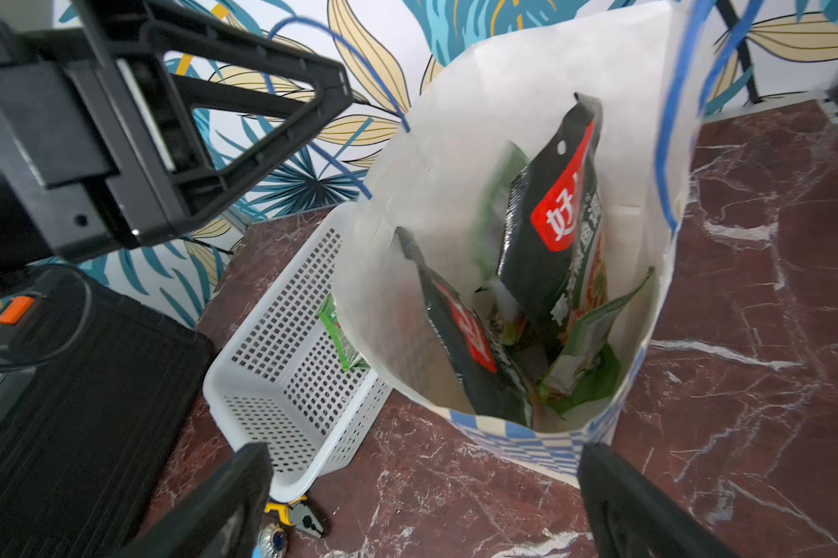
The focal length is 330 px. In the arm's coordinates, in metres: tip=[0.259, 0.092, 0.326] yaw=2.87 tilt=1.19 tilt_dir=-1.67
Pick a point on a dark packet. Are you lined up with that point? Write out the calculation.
Dark packet: at (480, 346)
Where the gripper would land if it went straight down: (551, 533)
Offset right in the picture ≈ 0.001 m
Offset up in the picture ≈ 0.076 m
Picture right, in the arm's axes = (cos(yaw), sin(yaw)) = (cos(2.87), sin(2.87)) = (-0.963, 0.268)
Picture up, in the arm's axes = (-sin(yaw), cos(yaw)) = (-0.268, -0.963)
Move = offset right · picture right + offset up · picture up = 0.001 · (-0.963, 0.268) + 0.076 · (-0.268, -0.963) = (-0.021, -0.073) m
New position = tip + move = (0.259, 0.092) + (-0.021, -0.073) = (0.238, 0.019) m
Length of the move = √((-0.021)² + (-0.073)²) = 0.076 m
Lined up (within 0.02 m)? 0.076 ≥ 0.02, so no
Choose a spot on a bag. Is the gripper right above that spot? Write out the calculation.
Bag: at (496, 98)
Where the gripper would land if it went straight down: (551, 533)
Offset right in the picture ≈ 0.048 m (measured parallel to the ground, though from here the point appears left of the landing spot)
Offset up in the picture ≈ 0.322 m
Picture right, in the arm's axes = (cos(yaw), sin(yaw)) = (cos(2.87), sin(2.87)) = (-0.963, 0.268)
Picture up, in the arm's axes = (-sin(yaw), cos(yaw)) = (-0.268, -0.963)
Move = offset right · picture right + offset up · picture up = 0.048 · (-0.963, 0.268) + 0.322 · (-0.268, -0.963) = (-0.133, -0.297) m
New position = tip + move = (0.259, 0.092) + (-0.133, -0.297) = (0.126, -0.205) m
Length of the move = √((-0.133)² + (-0.297)²) = 0.325 m
Lined up (within 0.02 m)? 0.325 ≥ 0.02, so no
